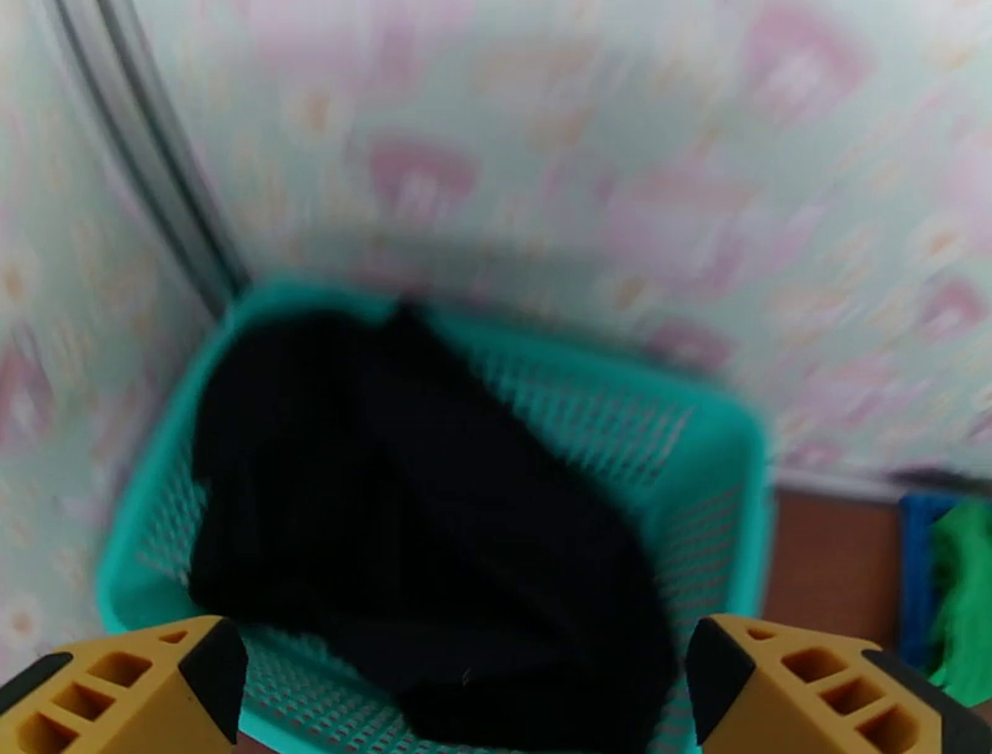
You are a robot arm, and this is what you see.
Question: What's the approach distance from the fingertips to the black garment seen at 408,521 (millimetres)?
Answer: ~188 millimetres

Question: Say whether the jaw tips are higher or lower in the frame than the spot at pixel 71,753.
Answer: higher

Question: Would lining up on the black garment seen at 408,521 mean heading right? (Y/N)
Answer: N

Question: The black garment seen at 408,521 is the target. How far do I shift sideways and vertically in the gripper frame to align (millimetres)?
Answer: left 43 millimetres, down 136 millimetres

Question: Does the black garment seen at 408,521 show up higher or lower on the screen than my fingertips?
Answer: higher

